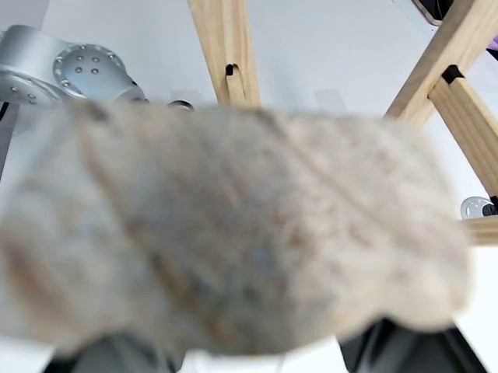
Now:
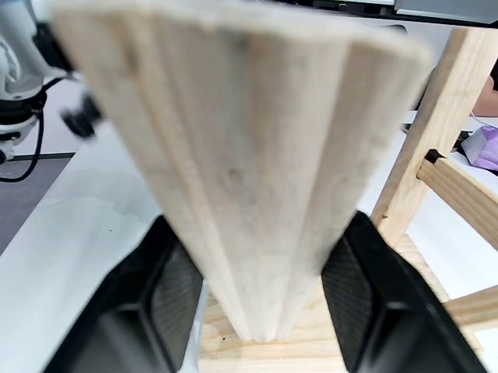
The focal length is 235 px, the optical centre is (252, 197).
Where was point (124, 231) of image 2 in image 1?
hidden
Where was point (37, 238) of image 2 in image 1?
[38, 143]
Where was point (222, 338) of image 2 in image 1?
hidden
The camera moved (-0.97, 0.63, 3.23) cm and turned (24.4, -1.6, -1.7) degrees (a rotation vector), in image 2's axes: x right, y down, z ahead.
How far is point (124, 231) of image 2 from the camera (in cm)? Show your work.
Match in image 1: hidden, so can't triangulate
Estimated depth ≈ 29.2 cm
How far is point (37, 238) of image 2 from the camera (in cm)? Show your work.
Match in image 1: (38, 143)
Lens distortion: small
Without the rotation = (38, 143) rotated by (-24.4, 1.6, 1.7) degrees = (52, 239)
Disparity in x = 52 - 37 = 15 px
Pixels from centre = 52 - 252 = -200 px
Depth = (focal length * move right - pixels from centre * move ahead) / disparity = (235 * (-0.97) - (-200) * 3.23) / 15 = (-227.95 - (-646)) / 15 = 418.05 / 15 = 27.9 cm
